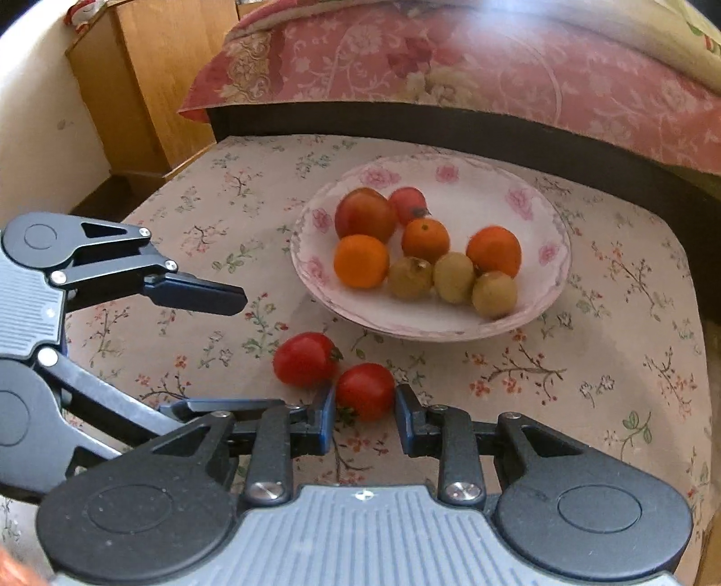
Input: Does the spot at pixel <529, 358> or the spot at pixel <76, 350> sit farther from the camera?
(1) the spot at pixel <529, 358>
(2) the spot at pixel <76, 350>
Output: (2)
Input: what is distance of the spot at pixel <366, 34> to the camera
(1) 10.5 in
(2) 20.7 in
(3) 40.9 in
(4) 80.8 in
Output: (1)
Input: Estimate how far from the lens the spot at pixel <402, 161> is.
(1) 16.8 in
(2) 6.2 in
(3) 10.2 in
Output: (3)
